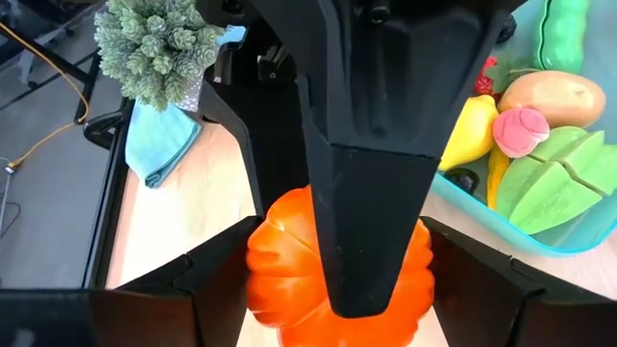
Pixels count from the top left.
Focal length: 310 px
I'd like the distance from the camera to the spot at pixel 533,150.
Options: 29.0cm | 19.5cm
19.5cm
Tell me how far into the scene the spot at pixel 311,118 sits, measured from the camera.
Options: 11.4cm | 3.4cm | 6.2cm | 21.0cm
6.2cm
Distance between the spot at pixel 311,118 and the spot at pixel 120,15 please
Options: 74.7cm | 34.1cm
34.1cm
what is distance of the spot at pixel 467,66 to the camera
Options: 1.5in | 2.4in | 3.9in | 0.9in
2.4in
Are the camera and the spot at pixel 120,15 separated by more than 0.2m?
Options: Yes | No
Yes
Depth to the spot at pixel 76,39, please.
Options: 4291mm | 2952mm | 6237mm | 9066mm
2952mm
